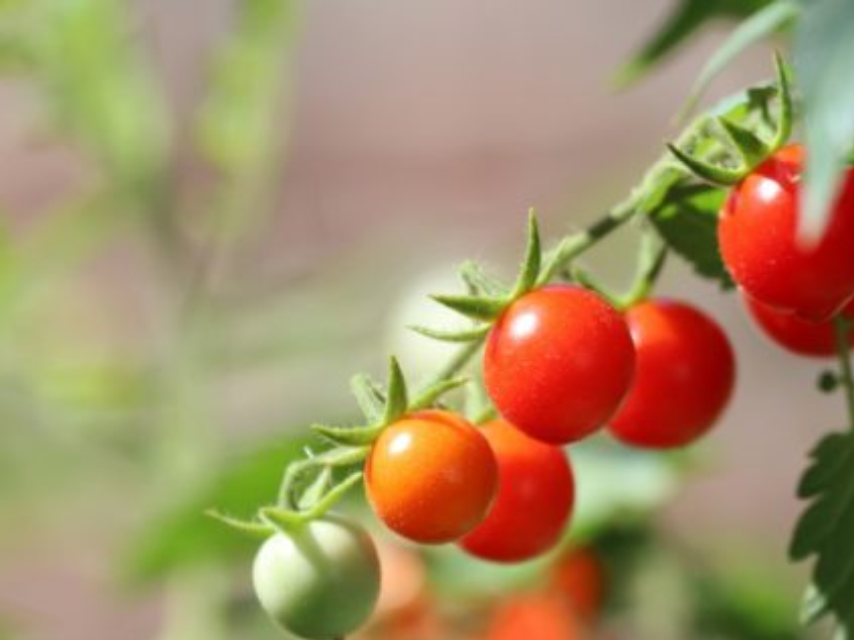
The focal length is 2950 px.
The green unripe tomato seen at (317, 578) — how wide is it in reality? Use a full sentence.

The green unripe tomato seen at (317, 578) has a width of 0.019 m.

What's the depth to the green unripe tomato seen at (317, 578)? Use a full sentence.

From the lens, the green unripe tomato seen at (317, 578) is about 0.451 m away.

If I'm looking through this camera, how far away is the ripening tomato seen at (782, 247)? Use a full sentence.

Along the camera's viewing axis, the ripening tomato seen at (782, 247) is 0.435 m out.

